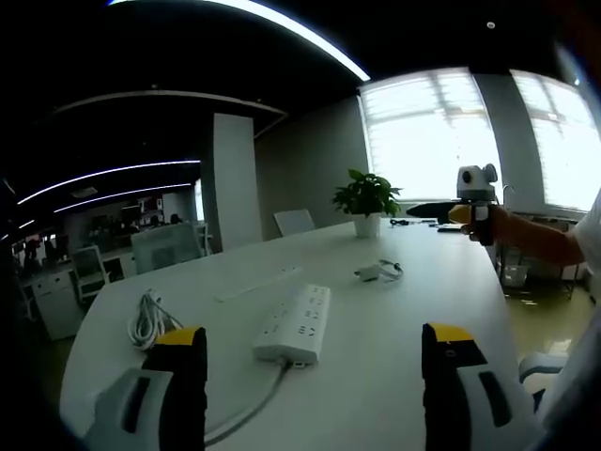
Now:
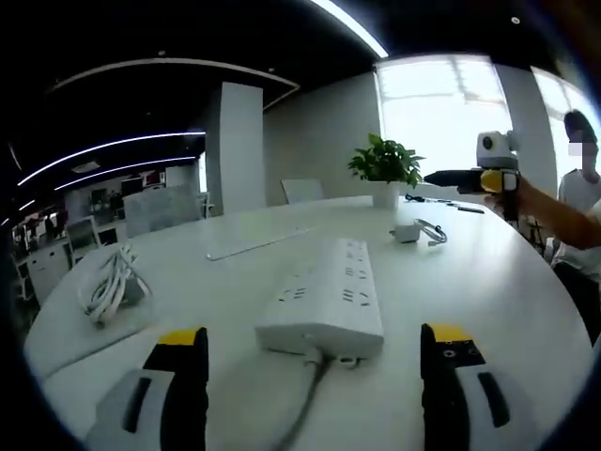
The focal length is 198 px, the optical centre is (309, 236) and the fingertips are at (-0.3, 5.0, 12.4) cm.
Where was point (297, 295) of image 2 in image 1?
[274, 329]
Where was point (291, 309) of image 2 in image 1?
[269, 337]
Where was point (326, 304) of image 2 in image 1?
[287, 335]
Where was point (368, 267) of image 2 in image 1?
[324, 308]
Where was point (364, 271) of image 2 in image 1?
[318, 312]
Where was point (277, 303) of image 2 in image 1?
[263, 334]
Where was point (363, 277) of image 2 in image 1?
[316, 317]
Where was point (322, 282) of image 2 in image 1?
[289, 321]
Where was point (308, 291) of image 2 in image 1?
[279, 327]
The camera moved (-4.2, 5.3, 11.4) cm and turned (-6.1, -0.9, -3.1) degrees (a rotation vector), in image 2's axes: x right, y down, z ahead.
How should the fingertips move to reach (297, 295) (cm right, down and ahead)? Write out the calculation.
Match in image 1: (274, 329)
Lens distortion: too large to triangulate
Depth ≈ 15.0 cm
Right of the camera ≈ -1.0 cm
Down from the camera ≈ 4.6 cm
From the fingertips = (right, down, depth) - fingertips = (-1.0, 4.6, 15.0) - (-0.3, 5.0, 12.4) = (-0.7, -0.4, 2.6) cm
Between the fingers? no
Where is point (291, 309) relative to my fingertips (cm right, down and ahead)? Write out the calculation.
Match in image 1: (269, 337)
Lens distortion: too large to triangulate
Depth ≈ 13.2 cm
Right of the camera ≈ -1.2 cm
Down from the camera ≈ 5.1 cm
From the fingertips = (right, down, depth) - fingertips = (-1.2, 5.1, 13.2) - (-0.3, 5.0, 12.4) = (-0.9, 0.1, 0.8) cm
Between the fingers? maybe
